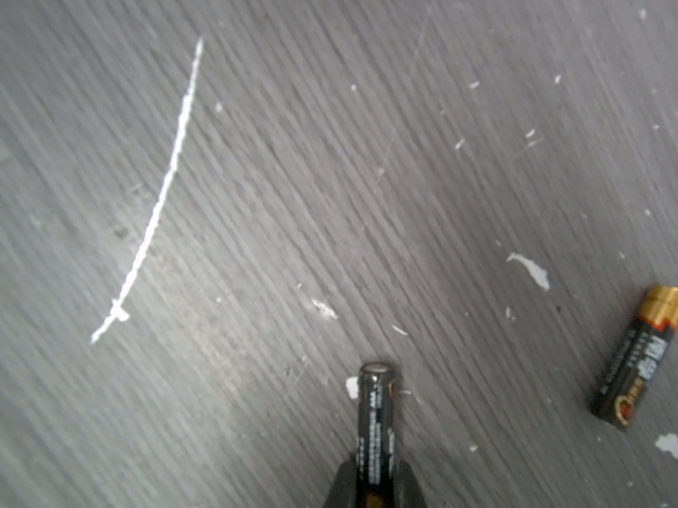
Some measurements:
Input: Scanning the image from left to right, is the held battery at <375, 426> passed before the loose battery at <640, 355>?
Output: Yes
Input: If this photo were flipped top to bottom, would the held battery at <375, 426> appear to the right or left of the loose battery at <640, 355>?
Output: Left
